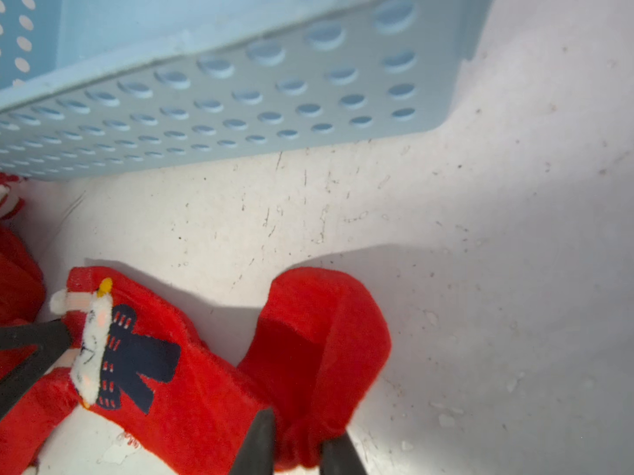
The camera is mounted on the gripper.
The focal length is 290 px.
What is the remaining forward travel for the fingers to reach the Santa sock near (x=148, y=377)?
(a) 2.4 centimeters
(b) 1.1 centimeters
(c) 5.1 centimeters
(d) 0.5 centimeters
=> (c) 5.1 centimeters
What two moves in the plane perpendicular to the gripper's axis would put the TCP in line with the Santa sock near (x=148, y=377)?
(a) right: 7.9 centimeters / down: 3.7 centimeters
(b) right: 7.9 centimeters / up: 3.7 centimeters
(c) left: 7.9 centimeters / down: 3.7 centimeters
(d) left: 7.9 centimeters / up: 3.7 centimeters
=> (c) left: 7.9 centimeters / down: 3.7 centimeters
